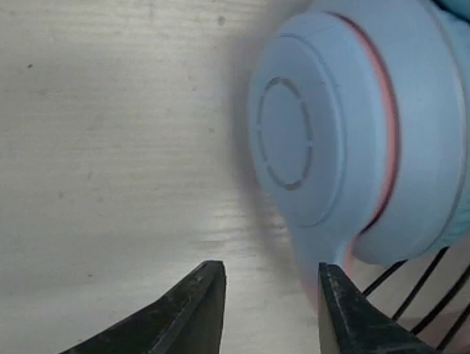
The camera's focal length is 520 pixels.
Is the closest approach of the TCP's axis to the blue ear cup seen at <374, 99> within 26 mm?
nope

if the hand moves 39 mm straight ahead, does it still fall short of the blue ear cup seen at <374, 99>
nope

